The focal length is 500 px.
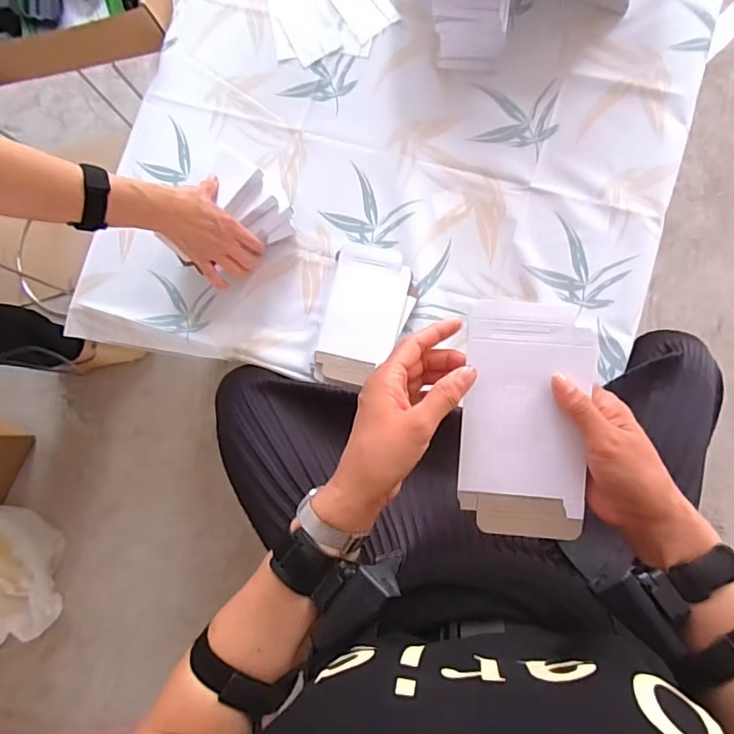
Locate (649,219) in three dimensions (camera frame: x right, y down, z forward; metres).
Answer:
(0.375, -0.195, 0.652)

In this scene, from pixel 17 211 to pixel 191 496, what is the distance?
0.84 metres

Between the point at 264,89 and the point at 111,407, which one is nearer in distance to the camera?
the point at 264,89

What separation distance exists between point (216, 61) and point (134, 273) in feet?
1.16

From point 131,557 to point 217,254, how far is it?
913 millimetres

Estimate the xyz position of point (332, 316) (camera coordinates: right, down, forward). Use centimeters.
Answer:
(-4.5, -6.8, 69.4)

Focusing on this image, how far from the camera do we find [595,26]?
2.343 ft

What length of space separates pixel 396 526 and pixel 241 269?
0.40 m

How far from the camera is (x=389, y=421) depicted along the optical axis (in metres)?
0.36

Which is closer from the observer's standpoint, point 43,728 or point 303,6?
point 303,6

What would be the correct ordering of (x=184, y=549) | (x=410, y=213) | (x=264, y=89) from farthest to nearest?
(x=184, y=549), (x=264, y=89), (x=410, y=213)

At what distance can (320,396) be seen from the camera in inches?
27.01

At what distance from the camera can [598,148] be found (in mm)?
685

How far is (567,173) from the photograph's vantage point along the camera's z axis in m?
0.69

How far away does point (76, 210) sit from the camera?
1.776 feet

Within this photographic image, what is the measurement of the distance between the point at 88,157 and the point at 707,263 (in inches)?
58.25

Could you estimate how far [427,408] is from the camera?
1.207ft

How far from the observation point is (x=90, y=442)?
50.62 inches

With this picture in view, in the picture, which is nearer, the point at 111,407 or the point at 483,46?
the point at 483,46

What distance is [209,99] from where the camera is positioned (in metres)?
0.80

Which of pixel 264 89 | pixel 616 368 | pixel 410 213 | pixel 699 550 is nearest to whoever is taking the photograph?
pixel 699 550

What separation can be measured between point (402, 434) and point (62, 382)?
1.20m

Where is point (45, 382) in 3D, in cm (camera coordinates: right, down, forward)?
(-77.9, 4.1, 128.3)
